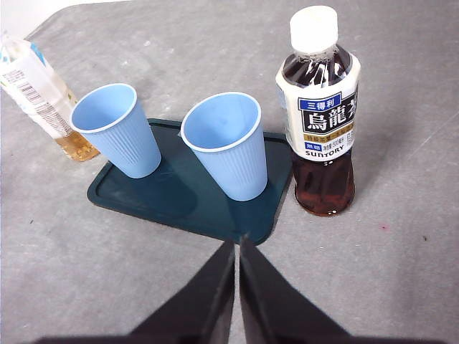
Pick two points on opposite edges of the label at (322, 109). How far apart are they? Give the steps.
Physical span ≈ 5.1 cm
Edge pixels: (287, 115), (356, 105)
Apparent span = sqrt((356 - 287)^2 + (115 - 105)^2) = 70 px
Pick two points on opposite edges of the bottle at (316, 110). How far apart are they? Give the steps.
Physical span ≈ 5.1 cm
Edge pixels: (285, 109), (354, 112)
Apparent span = sqrt((354 - 285)^2 + (112 - 109)^2) = 69 px
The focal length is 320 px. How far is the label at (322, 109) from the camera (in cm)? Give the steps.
Distance = focal length * physical span / apparent span = 320 * 5.1 / 70 = 23.3 cm
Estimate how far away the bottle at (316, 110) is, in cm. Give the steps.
Distance = focal length * physical span / apparent span = 320 * 5.1 / 69 = 23.7 cm
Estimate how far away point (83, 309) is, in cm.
35.1
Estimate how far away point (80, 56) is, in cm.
71.0
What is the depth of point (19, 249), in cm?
42.2
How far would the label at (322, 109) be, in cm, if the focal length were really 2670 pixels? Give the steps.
Distance = focal length * physical span / apparent span = 2670 * 5.1 / 70 = 194.5 cm
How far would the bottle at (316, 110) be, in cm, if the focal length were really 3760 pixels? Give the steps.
Distance = focal length * physical span / apparent span = 3760 * 5.1 / 69 = 277.9 cm
